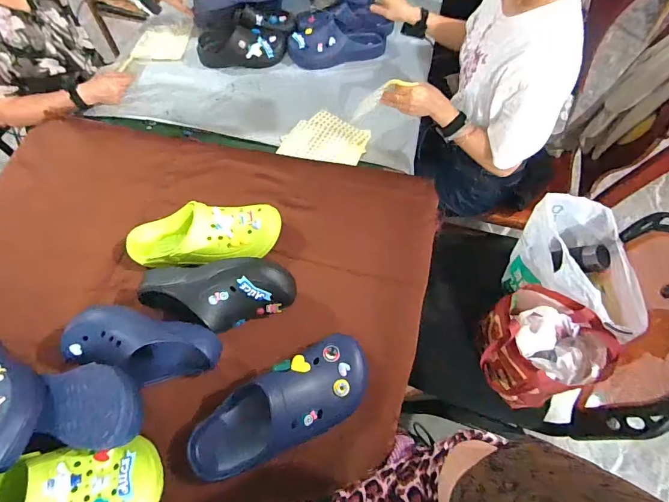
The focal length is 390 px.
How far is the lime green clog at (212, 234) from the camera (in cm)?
73.9
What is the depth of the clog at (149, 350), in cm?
63.0
